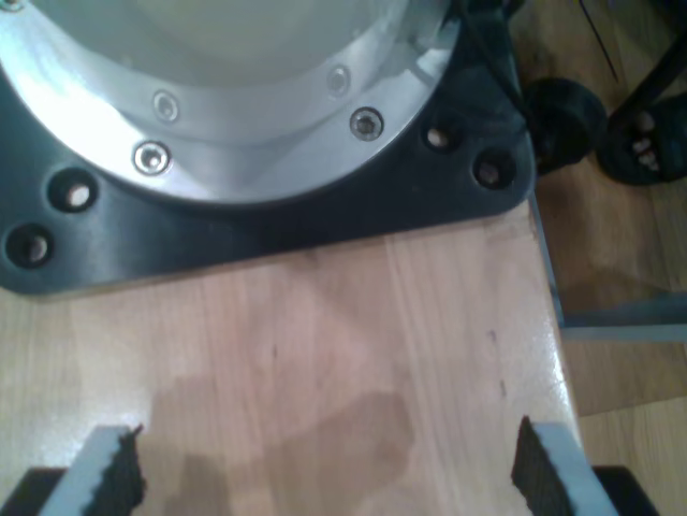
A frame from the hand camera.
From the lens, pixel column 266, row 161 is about 0.145 meters away.
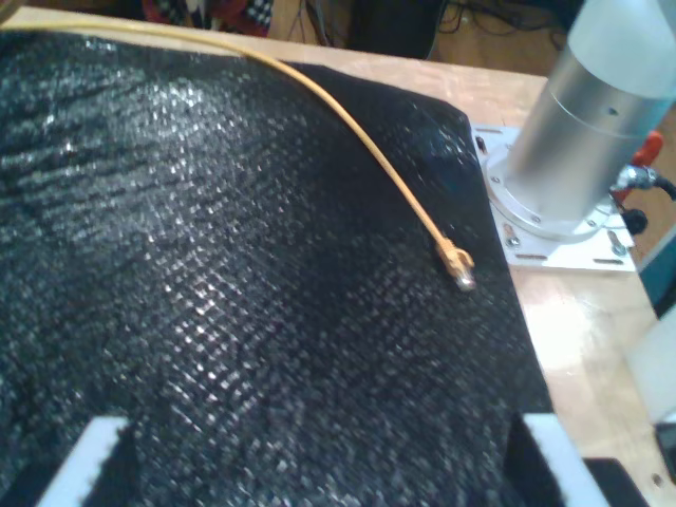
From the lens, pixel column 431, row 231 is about 0.457 meters away.
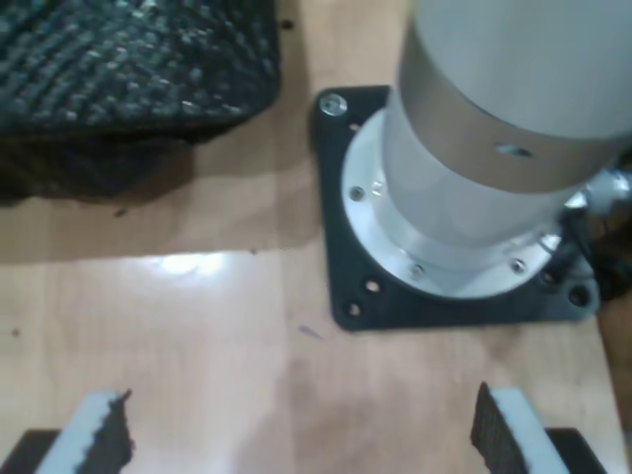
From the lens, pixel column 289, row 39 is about 0.382 meters away.
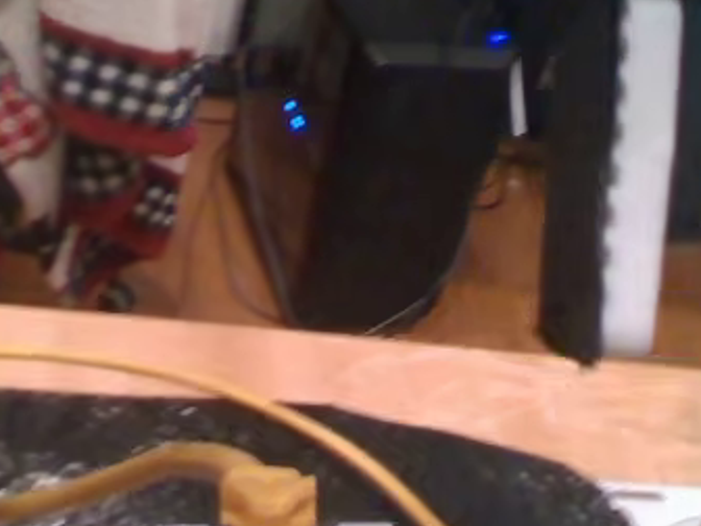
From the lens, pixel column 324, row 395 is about 0.711 meters away.
